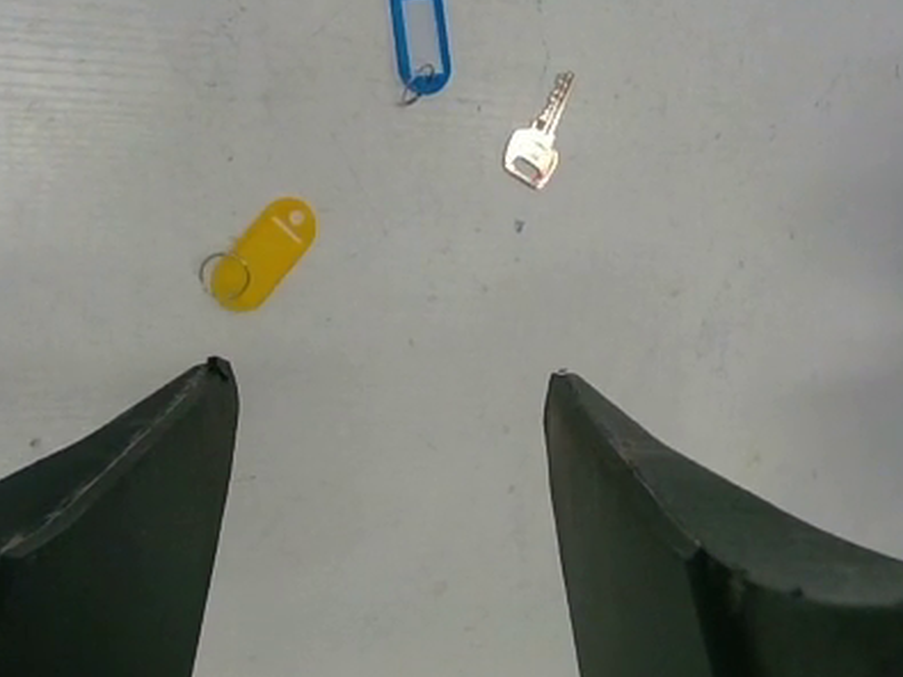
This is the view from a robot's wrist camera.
Question: If this image were projected onto a thin translucent screen, which side of the key located at <529, 158> would the yellow-orange tag located at <280, 234> seem to be on, right or left, to someone standing behind the screen?
Answer: right

Question: If I put my fingers on the left side of the yellow-orange tag located at <280, 234>, from the camera's view, are they between the yellow-orange tag located at <280, 234> and the blue tag located at <417, 12>?
Answer: no

